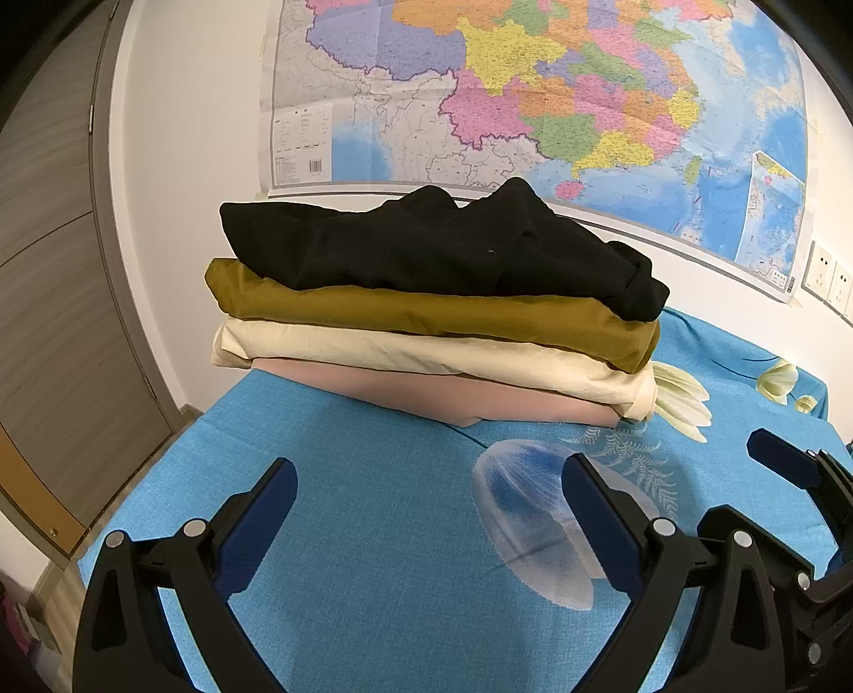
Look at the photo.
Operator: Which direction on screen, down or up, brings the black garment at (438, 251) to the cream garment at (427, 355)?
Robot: Down
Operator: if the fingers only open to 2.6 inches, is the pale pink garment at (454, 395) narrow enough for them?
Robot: Yes
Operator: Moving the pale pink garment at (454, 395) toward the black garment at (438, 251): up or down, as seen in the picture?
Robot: Up
